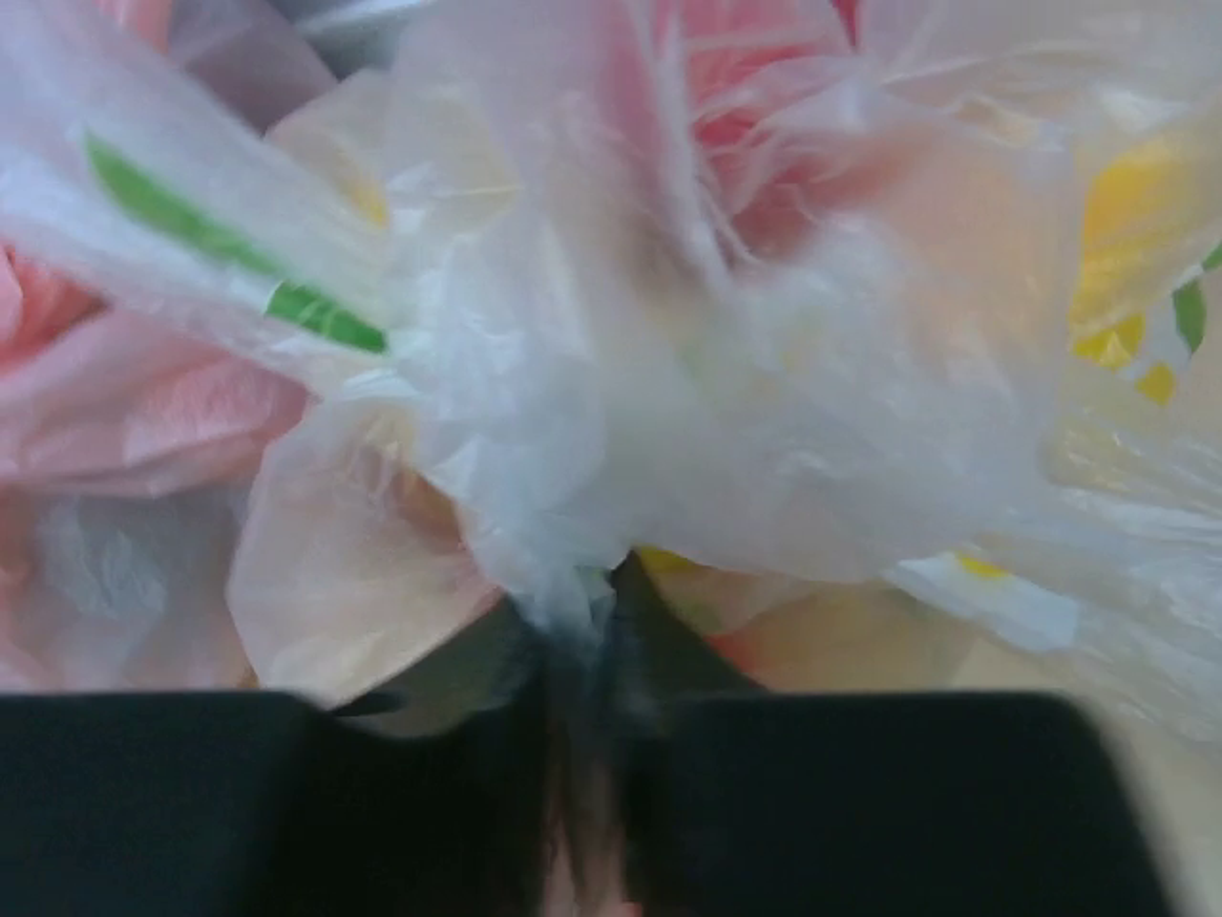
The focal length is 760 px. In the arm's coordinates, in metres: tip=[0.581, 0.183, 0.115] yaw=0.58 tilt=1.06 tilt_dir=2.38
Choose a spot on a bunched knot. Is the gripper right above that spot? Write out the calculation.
Bunched knot: pixel (569, 597)
Where the gripper would land: (580, 555)
Error right in the image ~ 0.012 m
Error up in the image ~ -0.008 m
Image right, in the arm's axes = (cos(yaw), sin(yaw)) = (cos(0.58), sin(0.58)) = (0.836, 0.548)
Image up, in the arm's axes = (-sin(yaw), cos(yaw)) = (-0.548, 0.836)
Move = error right * image right + error up * image up = 0.012 * (0.836, 0.548) + (-0.008) * (-0.548, 0.836) = (0.014, 0.000) m
New position = tip + move = (0.581, 0.183) + (0.014, 0.000) = (0.595, 0.183) m
Length of the move = sqrt(0.014**2 + 0.000**2) = 0.014 m
Lined up (within 0.02 m)? 0.014 < 0.02, so yes
